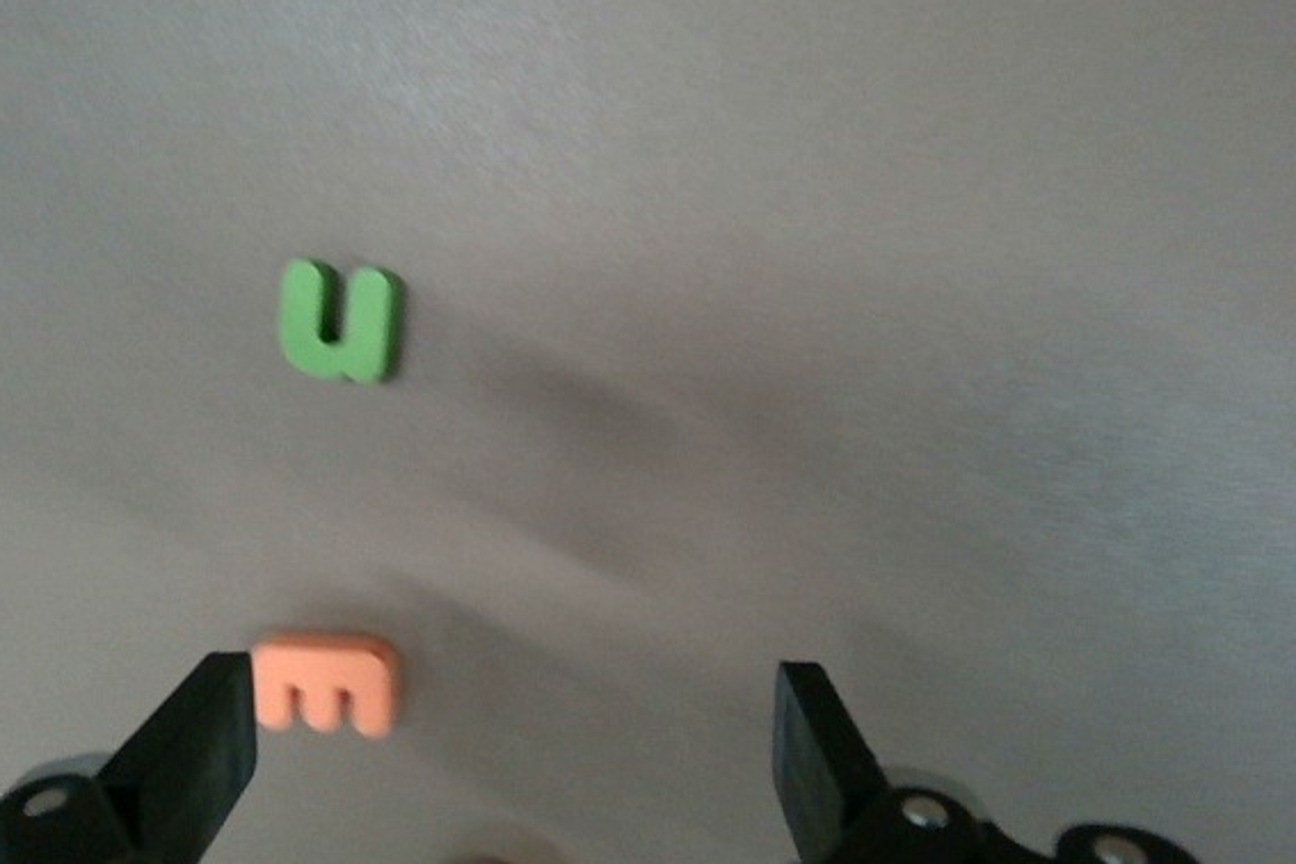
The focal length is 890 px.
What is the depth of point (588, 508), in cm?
19.5
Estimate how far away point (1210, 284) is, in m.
0.175
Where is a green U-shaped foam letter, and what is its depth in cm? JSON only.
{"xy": [353, 346], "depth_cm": 18.8}
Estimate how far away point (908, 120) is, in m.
0.175
